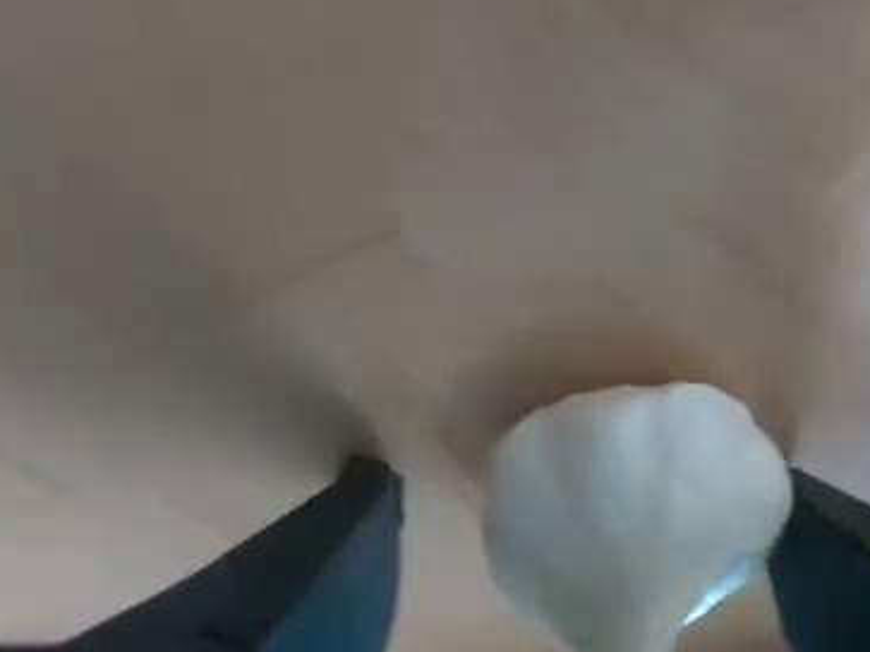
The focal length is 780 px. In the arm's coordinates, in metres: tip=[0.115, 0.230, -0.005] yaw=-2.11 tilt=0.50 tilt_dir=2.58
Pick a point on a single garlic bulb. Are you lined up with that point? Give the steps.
Single garlic bulb: pixel (641, 521)
Going straight down, the gripper lands at: (592, 491)
Gap right in the image ≈ 0.003 m
Gap up in the image ≈ 0.020 m, after correcting for the viewing angle (in raw pixels, the point is below the landing spot)
Image right, in the arm's axes = (cos(yaw), sin(yaw)) = (cos(-2.11), sin(-2.11)) = (-0.513, -0.858)
Image up, in the arm's axes = (-sin(yaw), cos(yaw)) = (0.858, -0.513)
Move = gap right * image right + gap up * image up = 0.003 * (-0.513, -0.858) + 0.020 * (0.858, -0.513) = (0.016, -0.013) m
Target = tip + move = (0.115, 0.230) + (0.016, -0.013) = (0.131, 0.217) m
Distance to move = sqrt(0.016^2 + (-0.013)^2) = 0.021 m
Lined up (within 0.02 m)? 0.021 >= 0.02, so no
